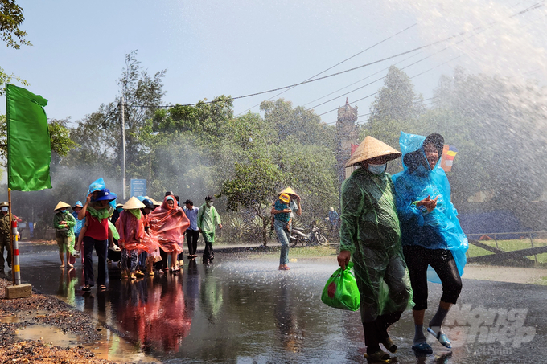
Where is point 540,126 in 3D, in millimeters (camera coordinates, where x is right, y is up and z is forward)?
(9446, 1960, 18281)

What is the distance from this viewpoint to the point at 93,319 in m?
6.63

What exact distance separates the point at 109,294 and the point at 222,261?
236 inches

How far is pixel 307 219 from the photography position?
2394cm

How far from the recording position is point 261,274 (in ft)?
36.0

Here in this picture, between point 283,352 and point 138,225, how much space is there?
6.79 meters

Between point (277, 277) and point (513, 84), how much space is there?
14201mm

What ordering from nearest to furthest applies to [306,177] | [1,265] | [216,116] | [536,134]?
[1,265], [536,134], [306,177], [216,116]

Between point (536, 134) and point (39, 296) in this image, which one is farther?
point (536, 134)

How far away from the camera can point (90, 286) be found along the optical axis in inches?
365

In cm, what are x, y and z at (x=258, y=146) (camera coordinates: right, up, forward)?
(-77, 184, 2692)

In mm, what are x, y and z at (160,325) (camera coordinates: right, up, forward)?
(-1336, -1702, 6117)

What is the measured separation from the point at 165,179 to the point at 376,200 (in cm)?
3345

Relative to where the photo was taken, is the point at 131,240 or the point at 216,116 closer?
the point at 131,240

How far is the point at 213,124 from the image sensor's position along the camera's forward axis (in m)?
36.4

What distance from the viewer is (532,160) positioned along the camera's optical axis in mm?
19891

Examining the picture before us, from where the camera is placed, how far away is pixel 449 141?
2206 cm

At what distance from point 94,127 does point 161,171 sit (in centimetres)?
1039

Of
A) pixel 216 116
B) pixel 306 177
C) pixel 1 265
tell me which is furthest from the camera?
pixel 216 116

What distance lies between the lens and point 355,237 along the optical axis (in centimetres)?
448

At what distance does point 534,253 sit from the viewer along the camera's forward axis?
1107cm

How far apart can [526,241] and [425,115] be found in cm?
809

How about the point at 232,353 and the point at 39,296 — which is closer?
the point at 232,353
